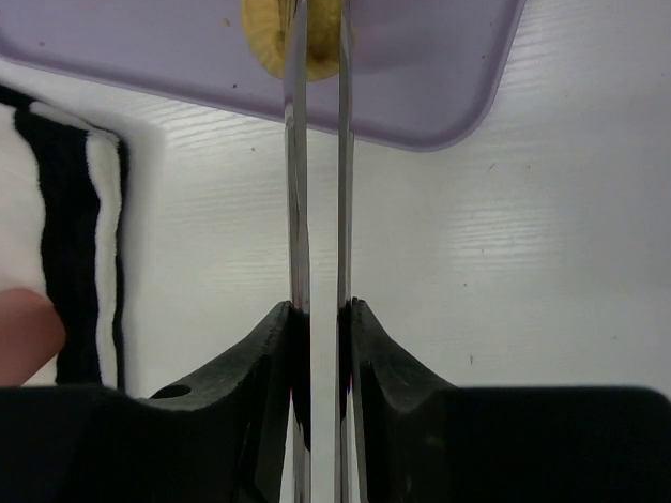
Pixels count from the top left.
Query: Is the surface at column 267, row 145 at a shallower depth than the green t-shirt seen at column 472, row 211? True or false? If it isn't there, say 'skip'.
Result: skip
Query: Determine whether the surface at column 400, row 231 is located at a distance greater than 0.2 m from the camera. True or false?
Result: True.
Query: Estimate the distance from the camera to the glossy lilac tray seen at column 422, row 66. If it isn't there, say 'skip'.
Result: Its depth is about 0.214 m.
